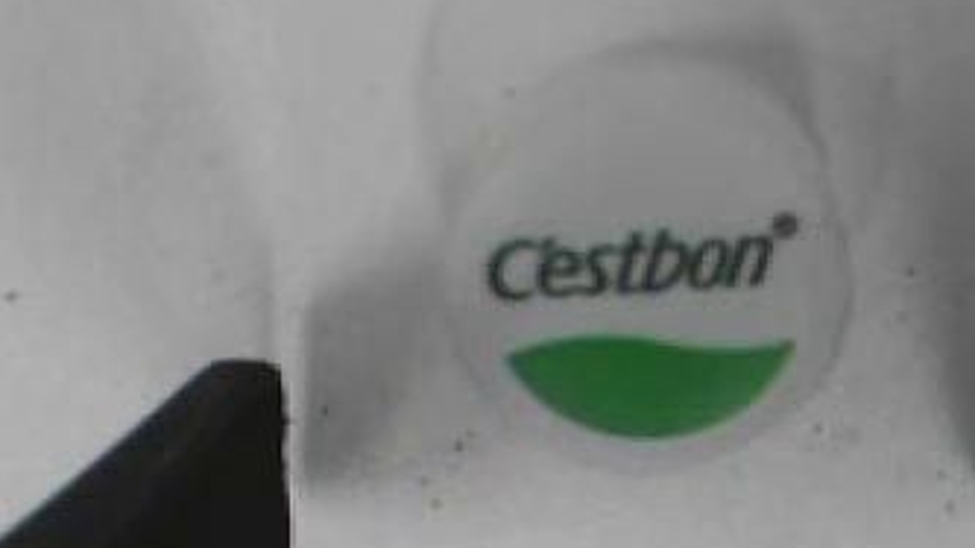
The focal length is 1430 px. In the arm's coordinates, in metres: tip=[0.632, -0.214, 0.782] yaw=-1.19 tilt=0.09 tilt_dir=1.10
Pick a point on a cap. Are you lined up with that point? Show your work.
Cap: at (633, 274)
Going straight down, the gripper lands at: (649, 464)
Gap right in the image: about -0.001 m
Gap up in the image: about 0.025 m
Image right, in the arm's axes = (cos(yaw), sin(yaw)) = (cos(-1.19), sin(-1.19)) = (0.372, -0.928)
Image up, in the arm's axes = (-sin(yaw), cos(yaw)) = (0.928, 0.372)
Move = gap right * image right + gap up * image up = -0.001 * (0.372, -0.928) + 0.025 * (0.928, 0.372) = (0.023, 0.010) m
New position = tip + move = (0.632, -0.214) + (0.023, 0.010) = (0.655, -0.204) m
Distance to move = sqrt(0.023^2 + 0.010^2) = 0.025 m
Lined up (within 0.02 m)? 0.025 >= 0.02, so no
